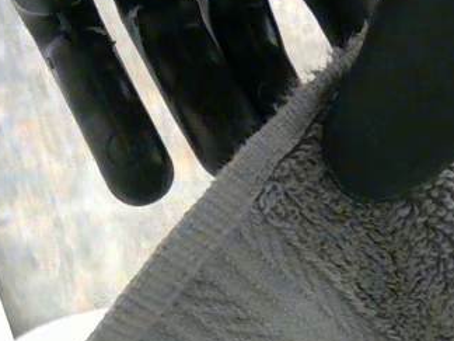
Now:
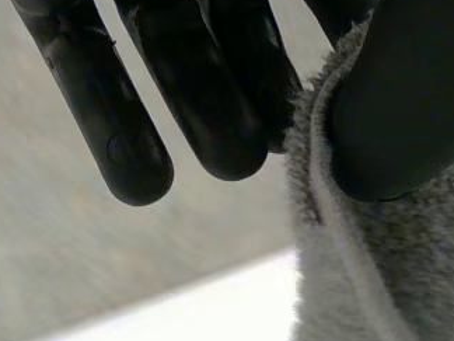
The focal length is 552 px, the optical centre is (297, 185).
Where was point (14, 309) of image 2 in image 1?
[116, 265]
